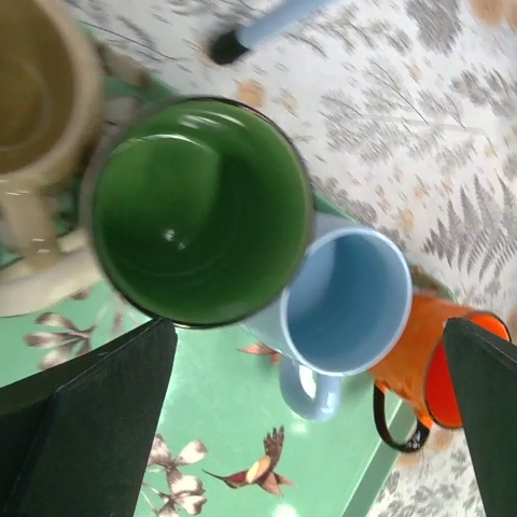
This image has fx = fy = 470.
**To widen the gap between the orange mug and the handle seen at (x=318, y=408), which way in the picture should the orange mug be slid, right or left?**
right

**Looking at this photo directly, which side of the picture is the orange mug on, left or right?**
right

